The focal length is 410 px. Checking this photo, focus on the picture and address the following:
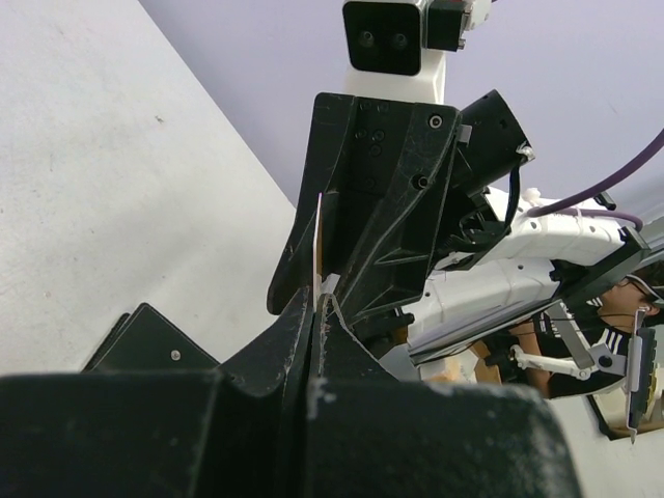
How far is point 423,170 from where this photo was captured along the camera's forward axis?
19.1cm

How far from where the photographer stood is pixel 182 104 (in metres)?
0.621

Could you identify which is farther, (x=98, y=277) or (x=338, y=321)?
(x=98, y=277)

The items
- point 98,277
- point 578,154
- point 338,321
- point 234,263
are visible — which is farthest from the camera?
point 578,154

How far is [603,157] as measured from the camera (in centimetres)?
69.0

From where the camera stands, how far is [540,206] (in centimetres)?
38.6

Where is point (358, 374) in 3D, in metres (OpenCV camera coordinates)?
(0.005, 0.023, 0.077)

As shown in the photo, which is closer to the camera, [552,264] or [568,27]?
[552,264]

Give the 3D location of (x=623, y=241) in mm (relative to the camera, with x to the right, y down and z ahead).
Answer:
(309, -13, 425)

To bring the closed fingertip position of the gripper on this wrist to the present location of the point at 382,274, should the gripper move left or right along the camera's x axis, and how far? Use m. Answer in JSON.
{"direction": "right", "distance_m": 0.030}

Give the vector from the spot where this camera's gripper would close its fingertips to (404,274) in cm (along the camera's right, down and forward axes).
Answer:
(4.5, -0.6, 6.8)

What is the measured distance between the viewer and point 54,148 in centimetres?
39.1

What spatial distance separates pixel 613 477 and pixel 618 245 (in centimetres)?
220.1

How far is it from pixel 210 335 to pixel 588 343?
0.766m

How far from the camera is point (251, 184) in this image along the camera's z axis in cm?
67.7

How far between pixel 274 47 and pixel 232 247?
0.374m

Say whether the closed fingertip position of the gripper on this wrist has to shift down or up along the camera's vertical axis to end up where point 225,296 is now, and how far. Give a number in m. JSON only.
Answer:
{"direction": "down", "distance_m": 0.034}

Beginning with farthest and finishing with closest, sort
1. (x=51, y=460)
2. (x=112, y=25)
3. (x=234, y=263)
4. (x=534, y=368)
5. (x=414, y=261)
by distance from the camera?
1. (x=534, y=368)
2. (x=112, y=25)
3. (x=234, y=263)
4. (x=414, y=261)
5. (x=51, y=460)

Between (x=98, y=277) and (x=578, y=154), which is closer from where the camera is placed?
(x=98, y=277)

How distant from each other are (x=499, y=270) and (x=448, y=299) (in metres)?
0.071

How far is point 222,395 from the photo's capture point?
3.9 cm

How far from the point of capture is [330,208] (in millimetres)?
204

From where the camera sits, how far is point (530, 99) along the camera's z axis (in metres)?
0.669

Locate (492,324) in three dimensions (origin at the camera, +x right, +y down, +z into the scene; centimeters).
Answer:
(31.7, 13.7, 79.2)

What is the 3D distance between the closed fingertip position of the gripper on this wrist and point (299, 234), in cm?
4.3

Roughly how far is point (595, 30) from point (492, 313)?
19.58 inches

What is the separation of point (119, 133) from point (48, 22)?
0.151 m
